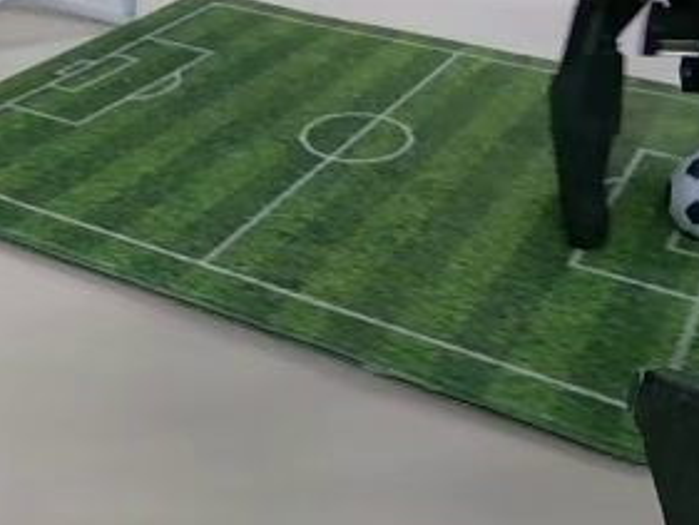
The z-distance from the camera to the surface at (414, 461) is 0.180 metres.
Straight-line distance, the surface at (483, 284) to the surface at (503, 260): 0.012 metres.
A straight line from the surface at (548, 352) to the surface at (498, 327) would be 0.012 metres long.
